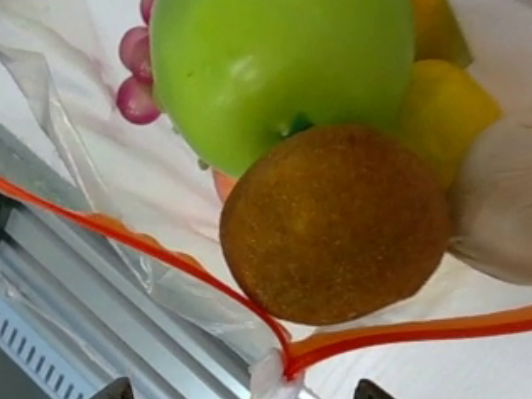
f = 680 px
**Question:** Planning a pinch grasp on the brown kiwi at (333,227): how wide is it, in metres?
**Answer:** Probably around 0.05 m.

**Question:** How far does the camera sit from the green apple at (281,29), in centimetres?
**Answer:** Estimated at 17 cm.

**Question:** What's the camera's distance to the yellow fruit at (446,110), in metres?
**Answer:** Close to 0.19 m.

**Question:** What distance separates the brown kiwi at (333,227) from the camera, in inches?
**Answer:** About 6 in from the camera.

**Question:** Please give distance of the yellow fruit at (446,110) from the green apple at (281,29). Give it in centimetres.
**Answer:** Best guess: 5 cm.

